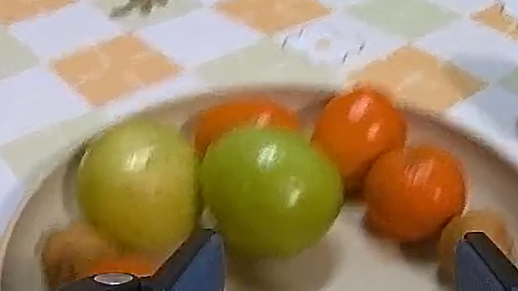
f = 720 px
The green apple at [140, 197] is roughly 0.042 m across.
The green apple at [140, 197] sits 0.227 m from the camera.
